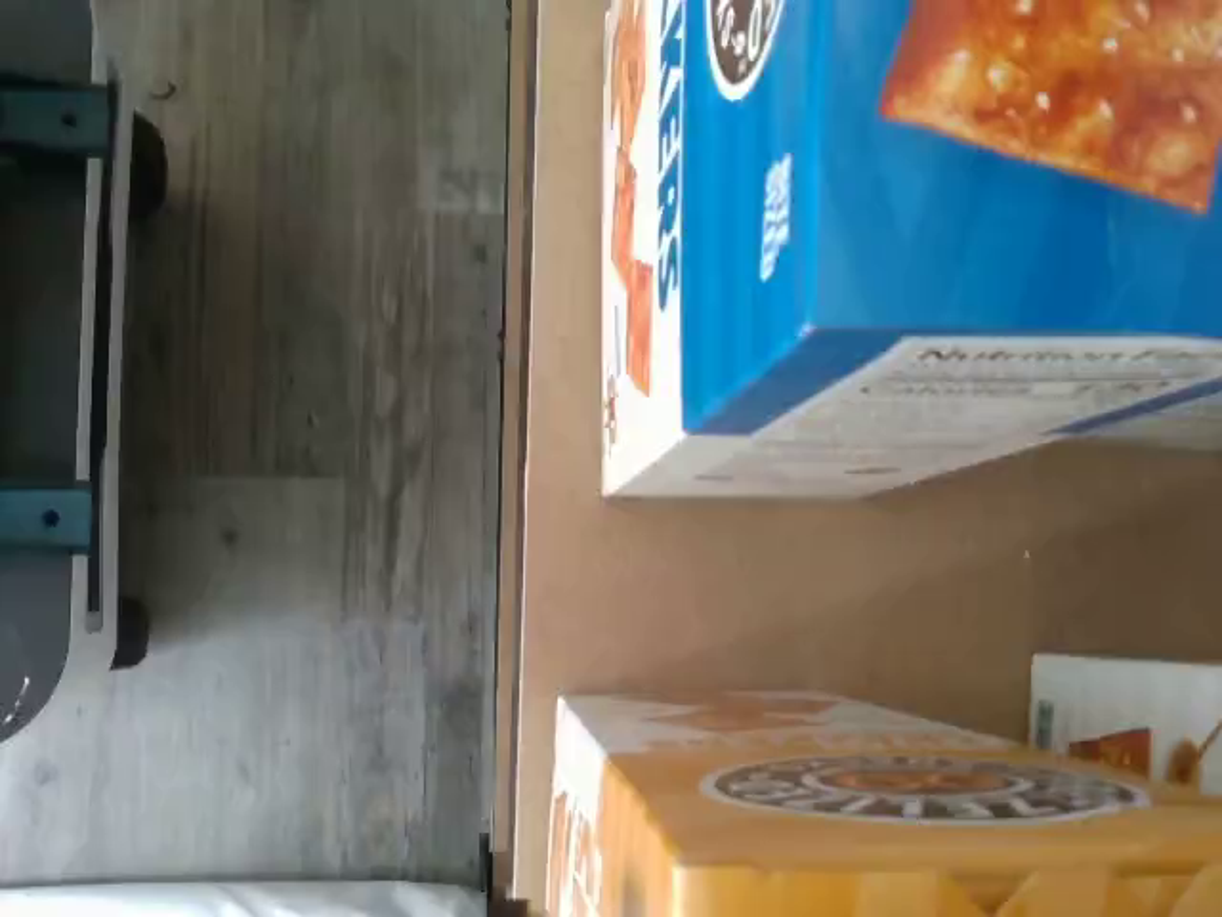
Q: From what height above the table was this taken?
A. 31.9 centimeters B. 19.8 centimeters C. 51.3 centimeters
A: A.
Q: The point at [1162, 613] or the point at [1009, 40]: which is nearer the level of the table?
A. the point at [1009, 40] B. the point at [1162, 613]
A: B.
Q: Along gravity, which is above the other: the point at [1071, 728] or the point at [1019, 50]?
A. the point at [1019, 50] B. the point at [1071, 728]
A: A.
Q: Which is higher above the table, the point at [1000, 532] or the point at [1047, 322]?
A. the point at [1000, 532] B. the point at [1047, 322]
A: B.
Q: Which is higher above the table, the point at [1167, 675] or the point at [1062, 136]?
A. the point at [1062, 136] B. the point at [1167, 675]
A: A.
